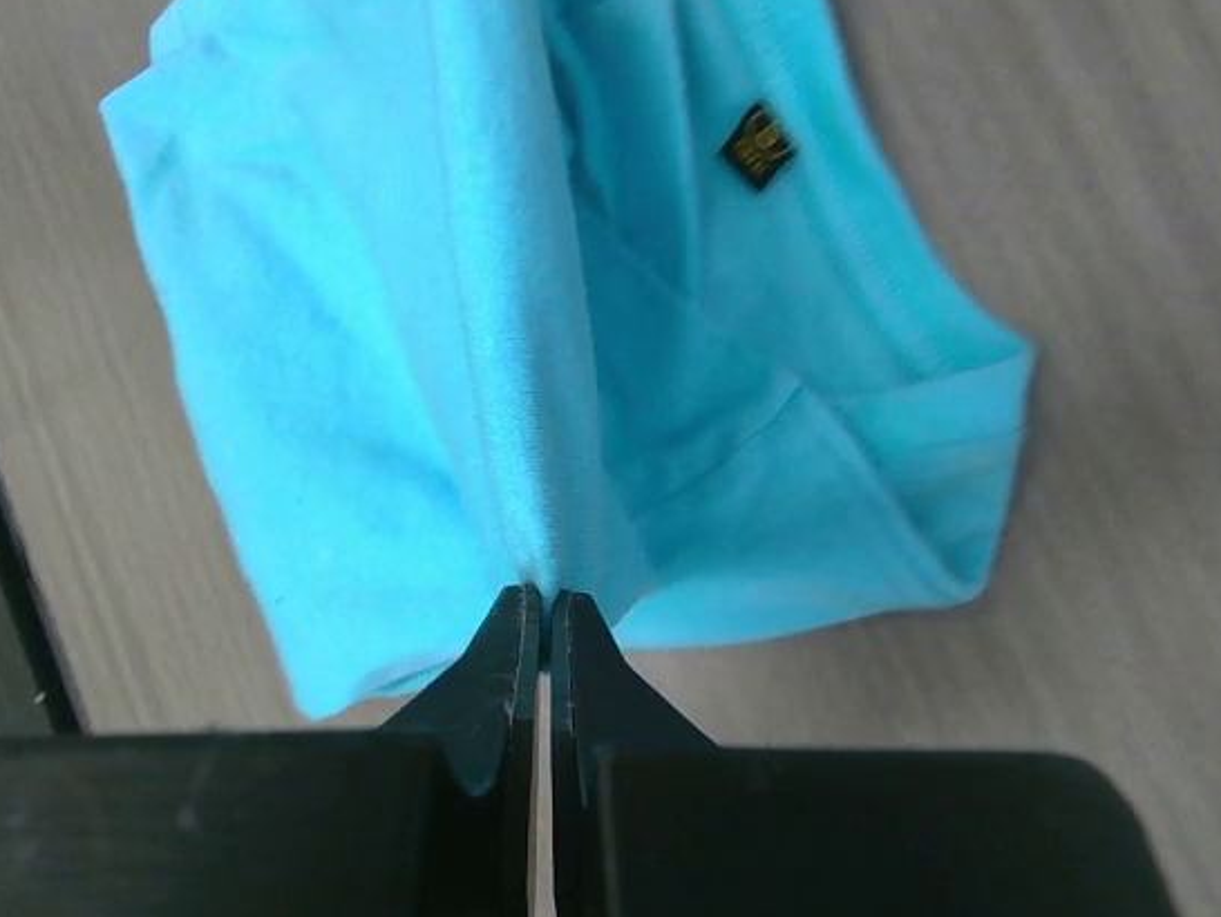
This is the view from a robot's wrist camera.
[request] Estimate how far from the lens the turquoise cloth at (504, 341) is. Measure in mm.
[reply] approximately 152mm
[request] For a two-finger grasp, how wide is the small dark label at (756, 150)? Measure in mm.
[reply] approximately 15mm
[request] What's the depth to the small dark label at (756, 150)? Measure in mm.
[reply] approximately 227mm
